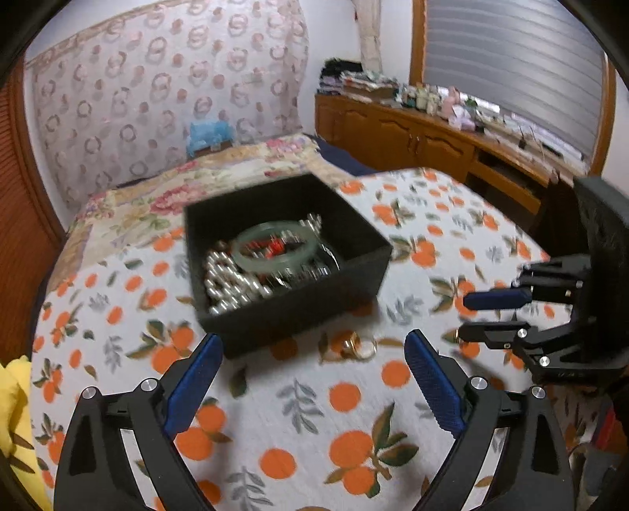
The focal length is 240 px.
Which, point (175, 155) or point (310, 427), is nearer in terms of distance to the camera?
point (310, 427)

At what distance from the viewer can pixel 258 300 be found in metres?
0.123

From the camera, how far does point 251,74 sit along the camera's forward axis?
1406 millimetres

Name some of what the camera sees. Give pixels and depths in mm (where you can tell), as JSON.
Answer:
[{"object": "black open box", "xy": [315, 311], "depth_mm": 157}, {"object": "wooden cabinet", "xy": [413, 134], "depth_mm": 1208}, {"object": "bed", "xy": [275, 413], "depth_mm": 130}, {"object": "floral quilt", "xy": [205, 185], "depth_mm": 938}, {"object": "pale green bangle", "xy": [275, 248]}]

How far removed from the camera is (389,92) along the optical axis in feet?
4.468

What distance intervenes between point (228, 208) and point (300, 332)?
0.129 metres

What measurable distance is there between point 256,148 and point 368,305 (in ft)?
4.124

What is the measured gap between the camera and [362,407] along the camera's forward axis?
0.134 metres

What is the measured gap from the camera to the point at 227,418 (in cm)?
12.5

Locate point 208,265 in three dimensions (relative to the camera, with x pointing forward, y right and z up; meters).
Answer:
(0.186, -0.087, 0.002)

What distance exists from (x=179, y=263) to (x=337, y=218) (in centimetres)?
16.0

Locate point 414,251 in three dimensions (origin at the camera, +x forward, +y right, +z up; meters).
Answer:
(0.234, 0.103, 0.016)

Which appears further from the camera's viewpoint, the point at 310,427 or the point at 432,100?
the point at 432,100

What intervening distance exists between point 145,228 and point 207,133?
4.037 feet

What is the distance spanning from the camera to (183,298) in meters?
0.187

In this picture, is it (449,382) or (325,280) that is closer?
(449,382)

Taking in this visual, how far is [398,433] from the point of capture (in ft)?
0.393

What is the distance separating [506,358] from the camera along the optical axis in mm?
148
